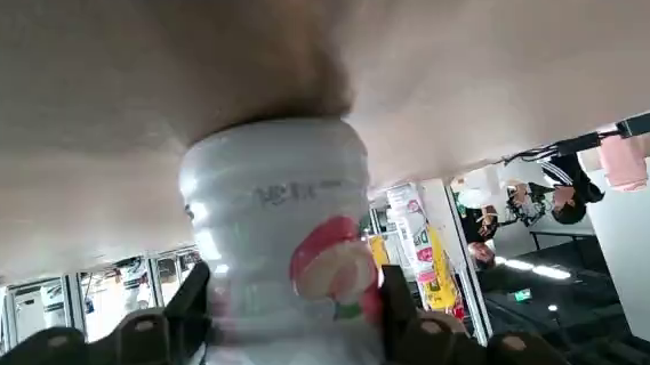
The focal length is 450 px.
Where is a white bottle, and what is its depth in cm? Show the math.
Position in the image: (272, 191)
Endpoints: (212, 272), (371, 256)
Size in the image = sqrt((371 - 212)^2 + (272 - 256)^2) = 160 px
Real size: about 4.3 cm
Depth = focal length * real size / size in the image = 450 * 4.3 / 160 = 12.1 cm
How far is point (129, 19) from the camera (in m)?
0.062
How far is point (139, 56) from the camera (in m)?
0.074
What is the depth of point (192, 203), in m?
0.123
